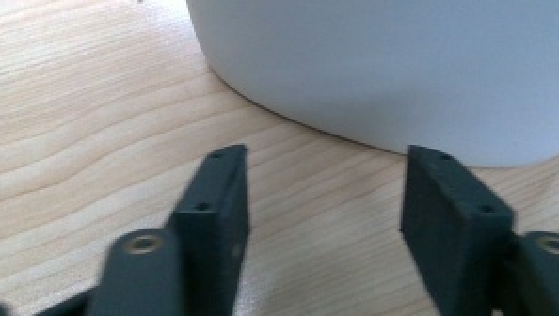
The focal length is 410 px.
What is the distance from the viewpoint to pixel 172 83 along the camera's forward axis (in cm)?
18.8

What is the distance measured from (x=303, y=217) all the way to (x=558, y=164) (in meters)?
0.105

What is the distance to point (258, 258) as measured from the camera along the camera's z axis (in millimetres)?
140

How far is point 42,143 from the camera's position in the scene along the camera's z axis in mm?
172

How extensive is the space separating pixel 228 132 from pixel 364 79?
6.1 cm

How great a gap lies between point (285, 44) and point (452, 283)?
0.095 m

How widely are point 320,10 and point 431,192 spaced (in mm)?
67

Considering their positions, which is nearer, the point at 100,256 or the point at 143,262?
the point at 143,262

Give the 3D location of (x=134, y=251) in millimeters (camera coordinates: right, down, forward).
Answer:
(-26, 17, 75)

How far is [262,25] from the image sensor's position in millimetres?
141

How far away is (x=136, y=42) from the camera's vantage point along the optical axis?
0.205m

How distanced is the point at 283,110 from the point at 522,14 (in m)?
0.090

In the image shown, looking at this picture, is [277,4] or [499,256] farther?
[277,4]

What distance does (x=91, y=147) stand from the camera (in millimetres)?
170

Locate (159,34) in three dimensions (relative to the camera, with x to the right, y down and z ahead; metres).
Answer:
(-0.059, -0.060, 0.208)

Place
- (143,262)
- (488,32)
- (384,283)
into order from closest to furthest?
(143,262) → (488,32) → (384,283)

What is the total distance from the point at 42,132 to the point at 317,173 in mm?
115

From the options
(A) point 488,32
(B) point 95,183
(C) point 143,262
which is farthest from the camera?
(B) point 95,183

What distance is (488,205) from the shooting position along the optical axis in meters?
0.078

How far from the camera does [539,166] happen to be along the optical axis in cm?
15.7

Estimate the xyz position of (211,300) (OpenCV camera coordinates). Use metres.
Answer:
(-0.014, 0.030, 0.085)

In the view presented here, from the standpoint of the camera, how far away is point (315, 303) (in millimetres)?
130

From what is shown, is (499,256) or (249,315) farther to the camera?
(249,315)
